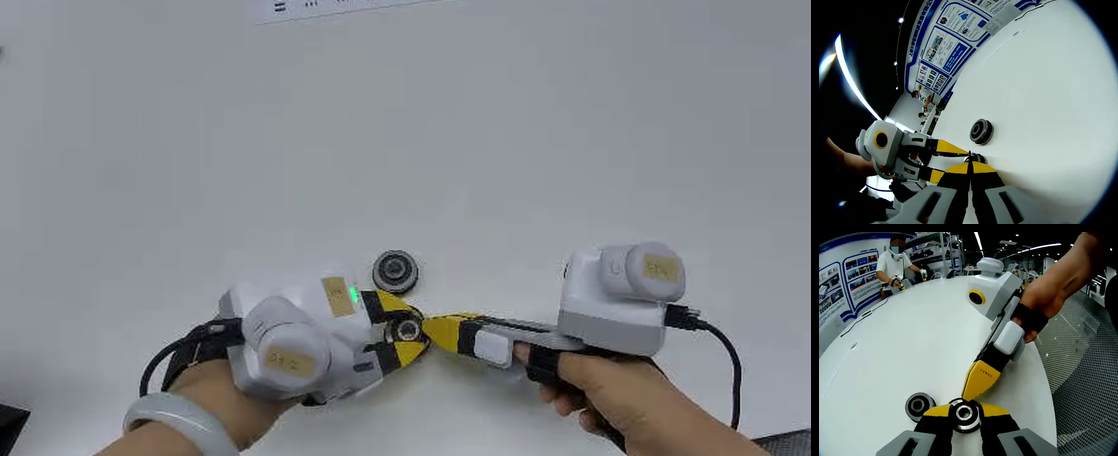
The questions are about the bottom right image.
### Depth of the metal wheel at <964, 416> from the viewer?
11.5 cm

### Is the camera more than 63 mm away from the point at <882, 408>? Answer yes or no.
yes

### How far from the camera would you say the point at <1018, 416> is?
12.1 cm

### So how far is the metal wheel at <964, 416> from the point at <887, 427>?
12.2 cm

